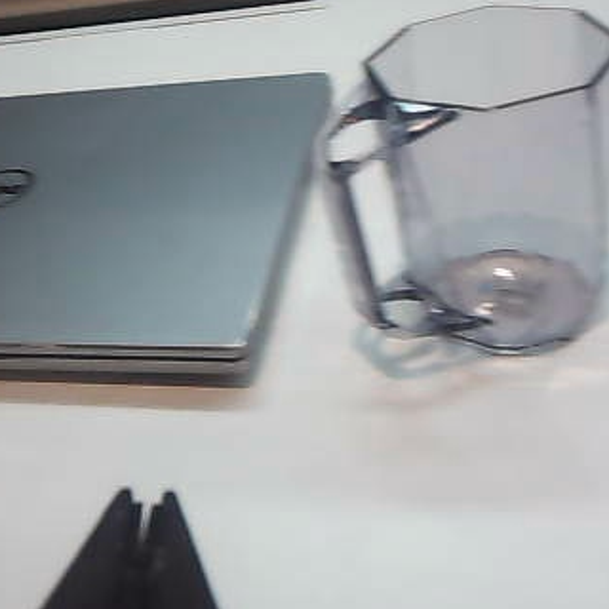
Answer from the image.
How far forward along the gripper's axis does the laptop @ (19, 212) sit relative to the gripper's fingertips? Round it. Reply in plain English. The laptop @ (19, 212) lies ahead of the gripper tips, along the gripper axis, by 29 cm.
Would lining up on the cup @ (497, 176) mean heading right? yes
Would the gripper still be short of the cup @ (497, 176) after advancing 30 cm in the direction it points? no
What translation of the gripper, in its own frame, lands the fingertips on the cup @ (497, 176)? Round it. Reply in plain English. The fingertips will meet the cup @ (497, 176) after a gripper-frame move of 9 cm right, 6 cm down and 17 cm forward.
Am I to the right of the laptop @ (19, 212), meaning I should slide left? yes
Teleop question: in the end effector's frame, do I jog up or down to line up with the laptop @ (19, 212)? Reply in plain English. For pointing at the laptop @ (19, 212), the required vertical shift in gripper coordinates is down.
